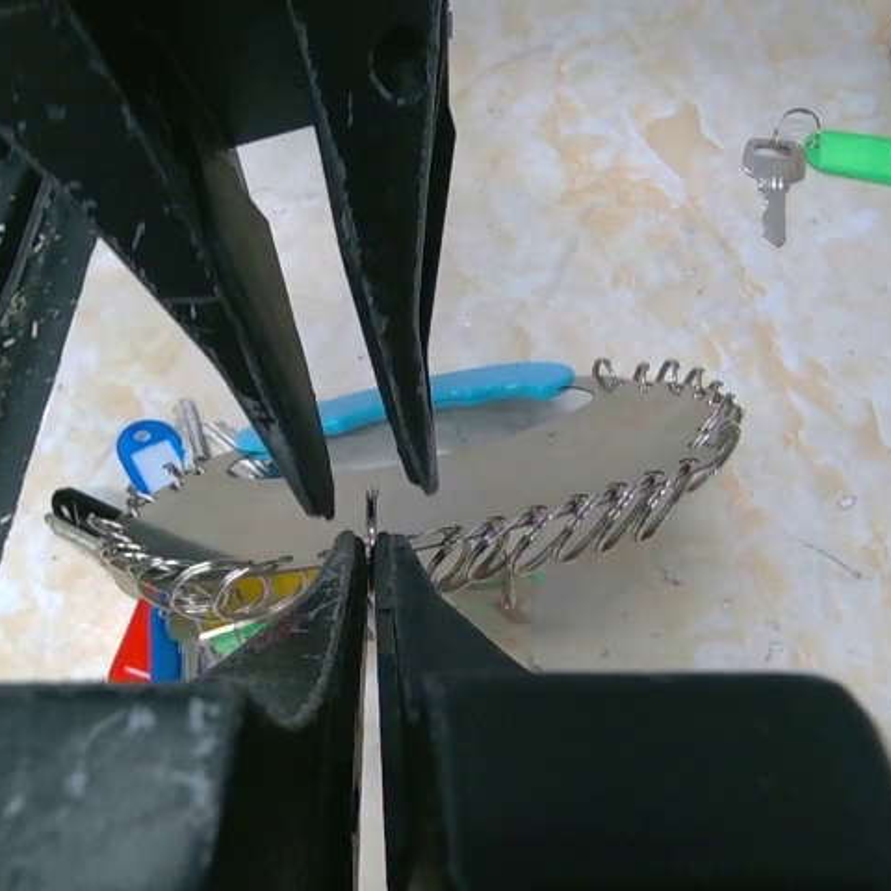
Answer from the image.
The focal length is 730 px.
- Is the key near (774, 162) to the left or right of the gripper in the image?
- right
- Tell me if the fingertips are on the left or right side of the green tag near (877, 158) as seen in the image.
- left
